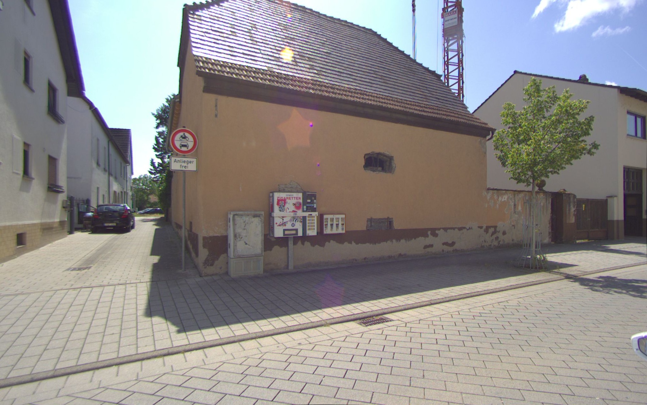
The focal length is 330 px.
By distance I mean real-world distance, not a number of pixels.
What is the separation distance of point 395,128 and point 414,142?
87cm

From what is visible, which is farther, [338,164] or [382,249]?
[382,249]

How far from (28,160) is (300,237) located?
31.5ft

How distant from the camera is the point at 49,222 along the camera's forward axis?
12.7 m

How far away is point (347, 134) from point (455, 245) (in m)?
5.45

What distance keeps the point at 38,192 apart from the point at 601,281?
1648 cm

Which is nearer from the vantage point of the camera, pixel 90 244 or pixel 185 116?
pixel 185 116

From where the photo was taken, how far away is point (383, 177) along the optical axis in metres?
9.80

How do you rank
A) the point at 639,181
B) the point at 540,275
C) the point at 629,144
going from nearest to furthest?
the point at 540,275
the point at 629,144
the point at 639,181

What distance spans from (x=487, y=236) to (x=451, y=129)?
158 inches

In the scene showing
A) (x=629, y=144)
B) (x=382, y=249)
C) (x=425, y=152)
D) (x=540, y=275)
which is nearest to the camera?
(x=540, y=275)

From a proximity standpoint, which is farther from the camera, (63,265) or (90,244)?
(90,244)

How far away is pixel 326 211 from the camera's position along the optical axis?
8635 mm

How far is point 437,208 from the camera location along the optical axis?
35.9 feet

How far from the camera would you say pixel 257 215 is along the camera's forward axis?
24.9 feet

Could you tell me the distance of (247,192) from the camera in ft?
25.7

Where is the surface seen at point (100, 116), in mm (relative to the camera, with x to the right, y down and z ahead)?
(-15232, -5758, 22428)

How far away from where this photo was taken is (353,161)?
9.28 m

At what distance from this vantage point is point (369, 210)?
9.56m

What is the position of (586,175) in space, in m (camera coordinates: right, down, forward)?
(13.96, -1.51, 17.78)

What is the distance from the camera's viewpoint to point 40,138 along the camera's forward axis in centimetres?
1182

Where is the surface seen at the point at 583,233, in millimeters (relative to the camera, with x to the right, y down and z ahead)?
(12507, 1316, 16087)

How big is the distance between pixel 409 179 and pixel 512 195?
535 centimetres
